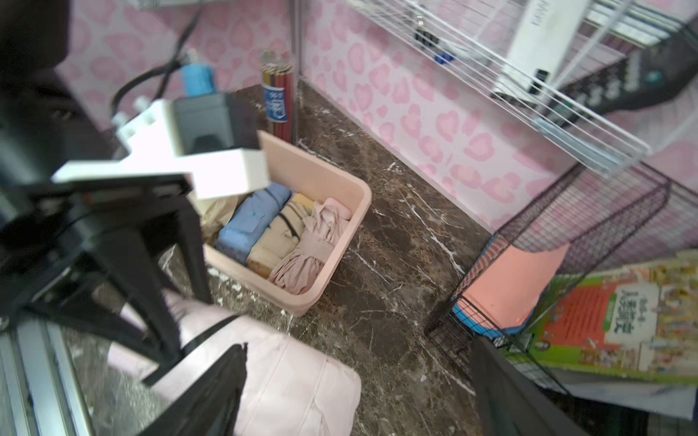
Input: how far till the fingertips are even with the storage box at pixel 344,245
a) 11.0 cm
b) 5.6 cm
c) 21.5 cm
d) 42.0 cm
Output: c
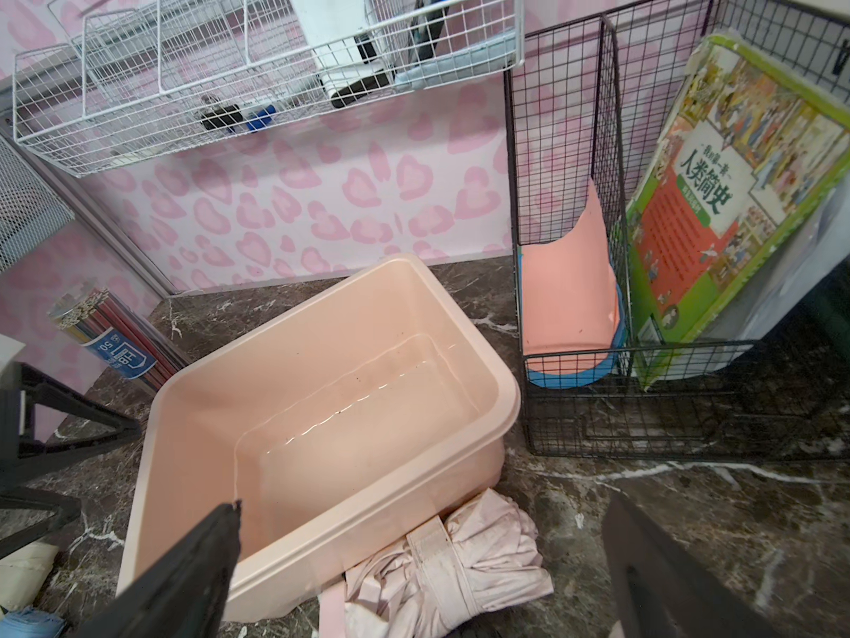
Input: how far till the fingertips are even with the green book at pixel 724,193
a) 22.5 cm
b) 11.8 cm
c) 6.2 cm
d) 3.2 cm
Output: a
